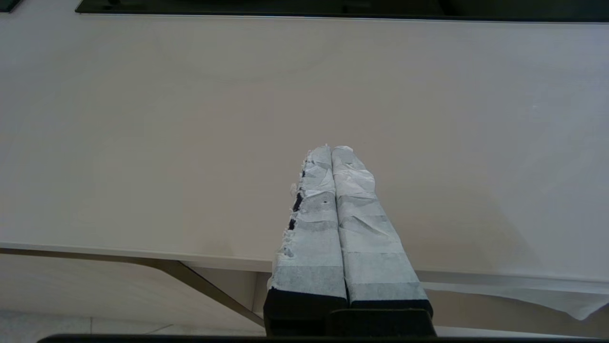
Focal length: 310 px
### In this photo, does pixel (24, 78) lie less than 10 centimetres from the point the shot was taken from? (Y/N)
N

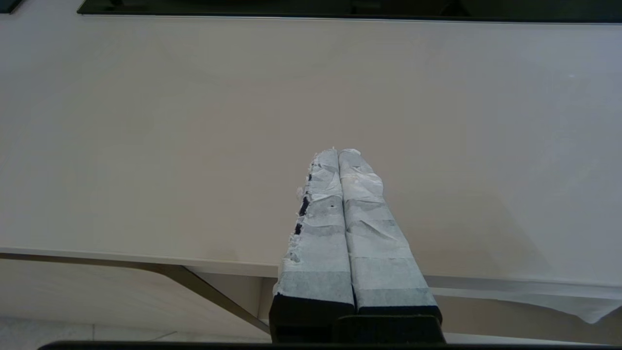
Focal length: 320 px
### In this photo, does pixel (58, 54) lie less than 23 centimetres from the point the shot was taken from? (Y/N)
N

